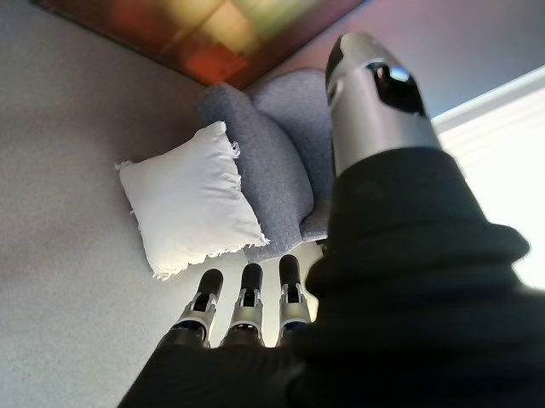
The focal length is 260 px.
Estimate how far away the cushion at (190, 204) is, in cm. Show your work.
True size ≈ 32.5 cm
Endpoints: (172, 151), (209, 256)
Apparent size = √((209 − 172)² + (256 − 151)²) = 111 px
Depth = focal length × true size ÷ apparent size = 260 × 32.5 ÷ 111 = 76.1 cm
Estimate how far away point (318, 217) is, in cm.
94.0
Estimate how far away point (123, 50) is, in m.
1.006
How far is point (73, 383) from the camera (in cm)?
53.5
